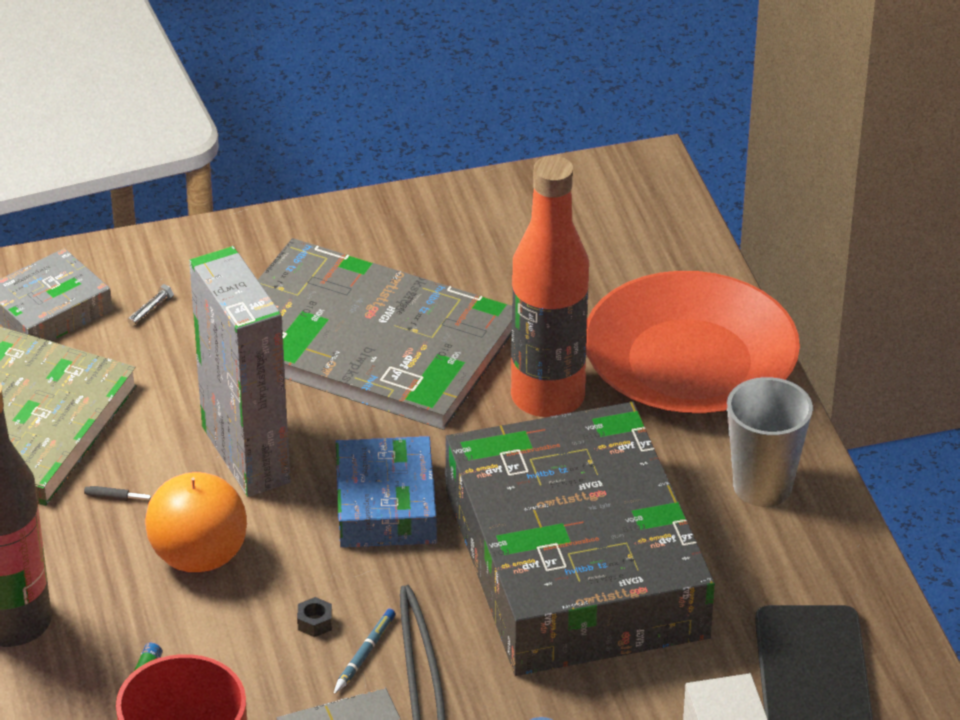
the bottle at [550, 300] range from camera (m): 2.44
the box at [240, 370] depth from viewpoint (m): 2.36
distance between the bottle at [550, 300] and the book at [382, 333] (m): 0.19
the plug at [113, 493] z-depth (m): 2.44
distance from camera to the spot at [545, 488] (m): 2.37
